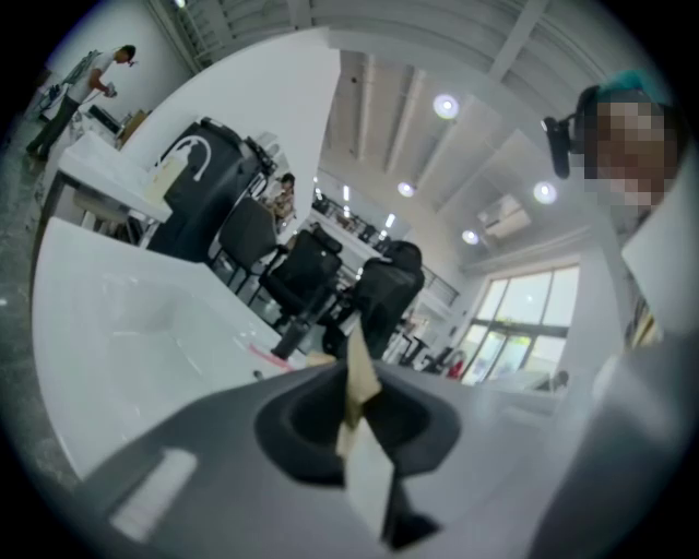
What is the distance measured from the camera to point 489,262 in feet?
15.774

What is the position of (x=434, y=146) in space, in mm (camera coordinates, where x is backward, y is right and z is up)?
(-4299, 2771, 4479)

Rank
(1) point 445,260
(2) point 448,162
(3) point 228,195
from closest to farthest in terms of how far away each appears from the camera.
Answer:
(3) point 228,195
(2) point 448,162
(1) point 445,260

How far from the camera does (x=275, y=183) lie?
2.552 metres

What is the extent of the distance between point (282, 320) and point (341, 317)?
412 millimetres

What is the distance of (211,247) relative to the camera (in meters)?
1.008

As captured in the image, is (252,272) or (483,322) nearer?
(252,272)

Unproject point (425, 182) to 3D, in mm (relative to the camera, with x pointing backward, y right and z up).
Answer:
(-5671, 2926, 3854)

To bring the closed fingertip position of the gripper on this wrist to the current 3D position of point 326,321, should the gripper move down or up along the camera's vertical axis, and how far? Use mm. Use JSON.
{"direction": "down", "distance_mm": 223}

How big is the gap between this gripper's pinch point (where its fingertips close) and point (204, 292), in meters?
0.396

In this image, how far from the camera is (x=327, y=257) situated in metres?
1.574

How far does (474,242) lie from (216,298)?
6787mm

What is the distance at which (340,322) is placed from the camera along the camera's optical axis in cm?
100.1

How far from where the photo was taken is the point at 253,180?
100.9 cm

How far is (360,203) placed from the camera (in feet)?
20.008

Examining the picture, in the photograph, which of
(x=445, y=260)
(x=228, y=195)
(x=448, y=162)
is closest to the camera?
(x=228, y=195)

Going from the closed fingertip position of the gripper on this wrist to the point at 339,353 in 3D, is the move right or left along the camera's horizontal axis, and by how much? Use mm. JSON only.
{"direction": "left", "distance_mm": 77}

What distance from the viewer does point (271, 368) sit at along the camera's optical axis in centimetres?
27.0

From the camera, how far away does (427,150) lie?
455.1 centimetres

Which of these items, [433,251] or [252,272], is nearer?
[252,272]

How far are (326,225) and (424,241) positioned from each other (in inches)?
150.45

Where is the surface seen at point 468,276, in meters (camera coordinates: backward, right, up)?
(-5.973, 4.799, 0.115)

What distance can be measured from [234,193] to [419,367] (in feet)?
12.201

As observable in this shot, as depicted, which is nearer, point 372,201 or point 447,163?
point 447,163

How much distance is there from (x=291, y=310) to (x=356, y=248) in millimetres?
5143

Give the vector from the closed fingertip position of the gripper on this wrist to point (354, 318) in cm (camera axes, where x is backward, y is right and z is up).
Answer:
(-83.3, 0.8, -17.3)

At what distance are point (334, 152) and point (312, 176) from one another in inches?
158.23
